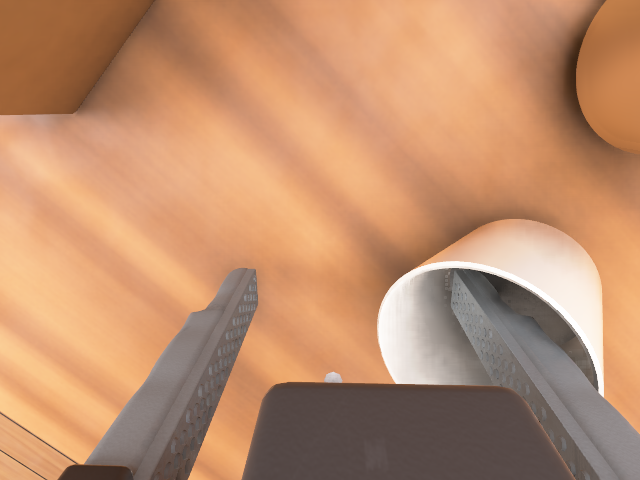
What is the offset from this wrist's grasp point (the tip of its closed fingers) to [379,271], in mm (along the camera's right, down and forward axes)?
(13, -5, 14)

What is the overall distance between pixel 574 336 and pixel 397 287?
0.08 metres

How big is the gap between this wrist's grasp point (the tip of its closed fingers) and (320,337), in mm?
41

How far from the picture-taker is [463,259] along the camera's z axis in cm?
11.4

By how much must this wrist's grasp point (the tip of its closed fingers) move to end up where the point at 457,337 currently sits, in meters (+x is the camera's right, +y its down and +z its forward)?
(0.044, 0.021, 0.001)

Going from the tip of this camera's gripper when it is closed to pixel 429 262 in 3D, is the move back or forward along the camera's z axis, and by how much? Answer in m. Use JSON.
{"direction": "back", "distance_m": 0.044}

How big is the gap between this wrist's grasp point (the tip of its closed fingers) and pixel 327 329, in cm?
3.6

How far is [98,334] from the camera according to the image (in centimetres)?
19.7

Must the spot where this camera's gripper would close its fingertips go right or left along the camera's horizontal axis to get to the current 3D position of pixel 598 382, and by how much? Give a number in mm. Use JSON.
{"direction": "right", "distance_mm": 56}

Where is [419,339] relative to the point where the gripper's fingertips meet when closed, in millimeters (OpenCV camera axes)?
(25, 19, -11)

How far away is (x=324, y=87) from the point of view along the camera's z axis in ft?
0.52

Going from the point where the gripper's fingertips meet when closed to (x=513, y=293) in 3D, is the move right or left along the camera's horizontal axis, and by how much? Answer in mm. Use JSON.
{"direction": "right", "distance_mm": 63}

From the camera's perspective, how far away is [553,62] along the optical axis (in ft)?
0.50

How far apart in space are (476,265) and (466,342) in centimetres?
7.0

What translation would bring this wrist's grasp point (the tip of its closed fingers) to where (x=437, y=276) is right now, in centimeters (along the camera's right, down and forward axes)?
(3.4, -0.5, -0.4)

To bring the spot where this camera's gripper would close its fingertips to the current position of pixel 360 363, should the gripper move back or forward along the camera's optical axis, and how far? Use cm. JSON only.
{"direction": "forward", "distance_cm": 3.0}

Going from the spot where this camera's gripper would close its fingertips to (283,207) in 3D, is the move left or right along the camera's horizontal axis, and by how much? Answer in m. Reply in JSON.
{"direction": "left", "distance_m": 0.030}

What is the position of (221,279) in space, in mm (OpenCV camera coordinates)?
(-46, 18, 185)

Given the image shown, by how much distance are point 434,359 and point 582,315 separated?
2.46 inches

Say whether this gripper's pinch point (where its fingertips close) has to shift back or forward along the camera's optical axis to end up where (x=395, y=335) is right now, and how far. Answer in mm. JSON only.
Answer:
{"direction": "back", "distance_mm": 20}
